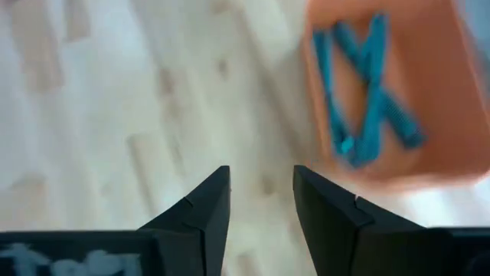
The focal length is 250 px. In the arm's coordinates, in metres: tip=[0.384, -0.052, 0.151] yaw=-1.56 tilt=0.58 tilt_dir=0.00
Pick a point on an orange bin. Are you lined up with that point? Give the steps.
Orange bin: at (434, 84)
Going straight down, the gripper lands at: (252, 187)
Offset right in the picture ≈ 0.192 m
Offset up in the picture ≈ 0.106 m
Picture right, in the arm's axes = (cos(yaw), sin(yaw)) = (cos(-1.56), sin(-1.56)) = (0.011, -1.000)
Picture up, in the arm's axes = (-sin(yaw), cos(yaw)) = (1.000, 0.011)
Move = offset right × picture right + offset up × picture up = 0.192 × (0.011, -1.000) + 0.106 × (1.000, 0.011) = (0.108, -0.191) m
Target = tip + move = (0.384, -0.052) + (0.108, -0.191) = (0.492, -0.243) m
Length of the move = √(0.108² + (-0.191)²) = 0.219 m
Lined up (within 0.02 m)? 0.219 ≥ 0.02, so no
